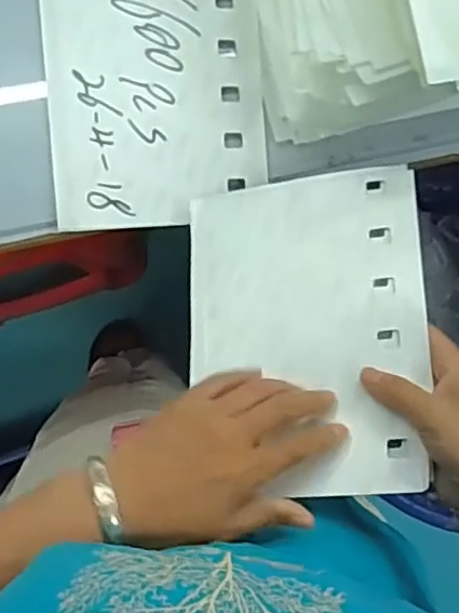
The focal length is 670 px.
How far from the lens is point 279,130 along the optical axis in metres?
0.557

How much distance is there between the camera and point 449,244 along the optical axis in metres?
1.187

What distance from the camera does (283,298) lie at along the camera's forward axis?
47.8cm

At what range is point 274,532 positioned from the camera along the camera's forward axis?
1.325 feet

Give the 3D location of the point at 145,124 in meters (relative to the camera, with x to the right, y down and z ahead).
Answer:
(-0.066, -0.144, 0.547)

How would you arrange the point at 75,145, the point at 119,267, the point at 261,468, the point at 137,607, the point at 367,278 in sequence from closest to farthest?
1. the point at 137,607
2. the point at 261,468
3. the point at 367,278
4. the point at 75,145
5. the point at 119,267

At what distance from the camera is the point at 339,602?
314 mm

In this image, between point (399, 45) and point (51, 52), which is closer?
point (399, 45)

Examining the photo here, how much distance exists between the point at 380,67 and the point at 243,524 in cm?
30.3

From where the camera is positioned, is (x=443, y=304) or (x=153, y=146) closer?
(x=153, y=146)

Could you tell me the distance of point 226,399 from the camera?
1.366 ft

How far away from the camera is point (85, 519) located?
1.227 ft

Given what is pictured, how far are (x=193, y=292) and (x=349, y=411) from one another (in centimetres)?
14.8

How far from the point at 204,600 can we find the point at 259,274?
25.6 cm

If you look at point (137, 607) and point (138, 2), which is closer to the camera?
point (137, 607)

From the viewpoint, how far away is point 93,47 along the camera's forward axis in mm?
546

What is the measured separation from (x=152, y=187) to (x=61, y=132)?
0.267ft

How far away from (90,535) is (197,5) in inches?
16.28

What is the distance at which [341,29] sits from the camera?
44.1cm

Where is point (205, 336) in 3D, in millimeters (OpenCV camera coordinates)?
(-17, 23, 495)

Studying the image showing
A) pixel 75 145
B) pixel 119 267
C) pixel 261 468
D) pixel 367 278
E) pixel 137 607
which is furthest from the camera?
pixel 119 267

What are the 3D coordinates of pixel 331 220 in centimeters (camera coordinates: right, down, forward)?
(7.4, -6.3, 48.5)

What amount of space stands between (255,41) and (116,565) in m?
0.424
